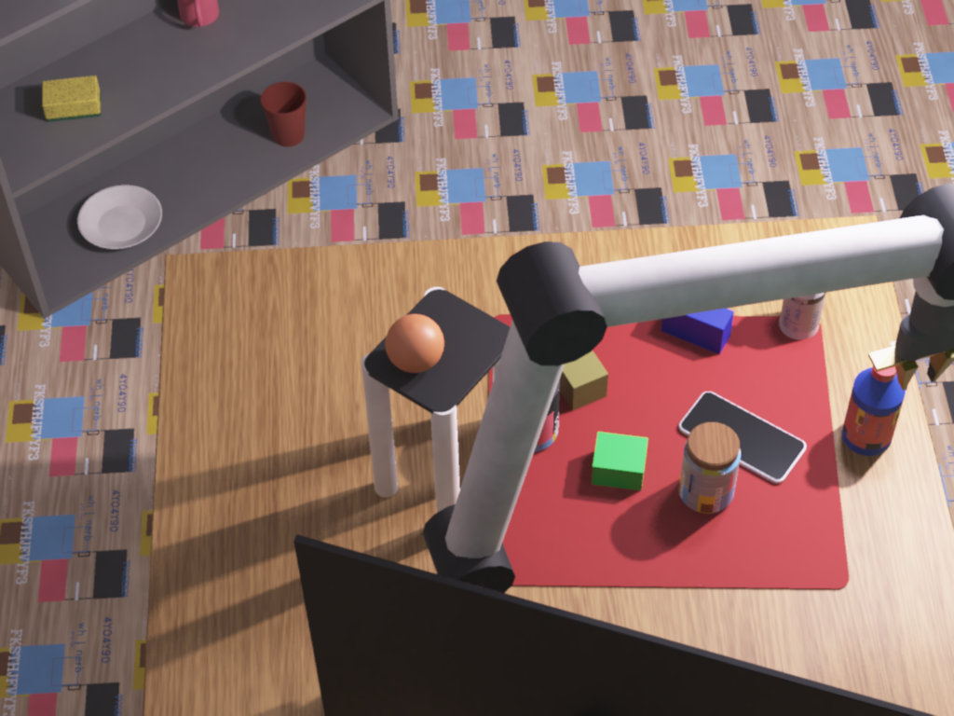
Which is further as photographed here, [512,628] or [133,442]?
[133,442]

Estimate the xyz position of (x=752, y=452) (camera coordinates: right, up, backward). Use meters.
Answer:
(0.351, -0.120, -2.413)

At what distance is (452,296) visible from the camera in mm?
2241

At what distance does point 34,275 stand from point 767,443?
58.66 inches

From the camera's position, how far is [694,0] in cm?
390.0

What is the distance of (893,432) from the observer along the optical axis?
2.402 metres

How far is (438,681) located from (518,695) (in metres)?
0.088

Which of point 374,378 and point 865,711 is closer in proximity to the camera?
point 865,711

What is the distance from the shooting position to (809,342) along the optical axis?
2526mm

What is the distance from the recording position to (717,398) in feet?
8.083

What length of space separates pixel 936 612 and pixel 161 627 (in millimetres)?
935

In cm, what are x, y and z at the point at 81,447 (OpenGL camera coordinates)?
(-68.0, -15.5, -325.8)

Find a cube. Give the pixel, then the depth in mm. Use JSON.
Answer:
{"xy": [583, 381], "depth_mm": 2431}

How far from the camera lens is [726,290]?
5.992 ft

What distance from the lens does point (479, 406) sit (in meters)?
2.475

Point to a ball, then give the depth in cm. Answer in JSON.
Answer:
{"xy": [415, 343], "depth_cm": 212.5}

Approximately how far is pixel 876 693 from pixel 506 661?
22.92 inches

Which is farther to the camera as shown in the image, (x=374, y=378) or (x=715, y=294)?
(x=374, y=378)

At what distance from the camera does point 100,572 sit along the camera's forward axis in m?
3.110
